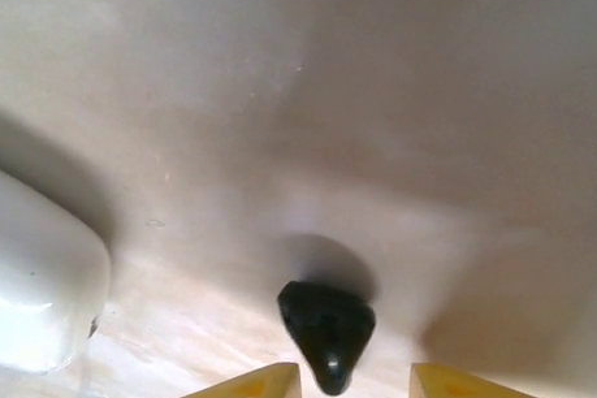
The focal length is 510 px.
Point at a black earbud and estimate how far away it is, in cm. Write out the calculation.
Pixel: (327, 334)
Endpoints: (282, 318), (361, 353)
Span in the image = √((361 - 282)² + (353 - 318)²) = 86 px
Real span ≈ 1.4 cm
Depth = focal length × real span / span in the image = 510 × 1.4 / 86 = 8.3 cm
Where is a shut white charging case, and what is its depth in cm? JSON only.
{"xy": [1, 267], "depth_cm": 7.9}
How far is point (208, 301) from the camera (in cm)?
10.2
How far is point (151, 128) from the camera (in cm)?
7.5
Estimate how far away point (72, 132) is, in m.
0.080
